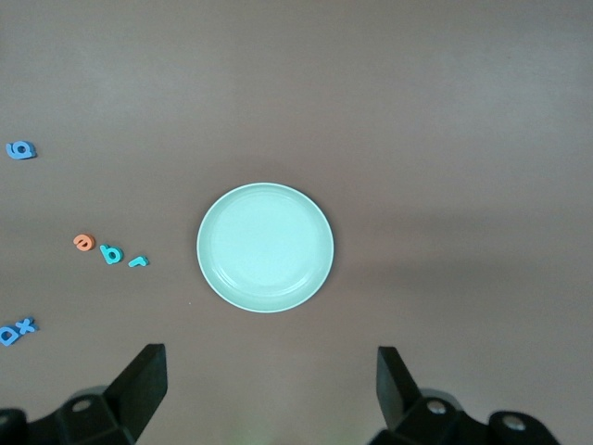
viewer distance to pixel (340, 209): 53.1 cm
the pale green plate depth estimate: 53.9 cm
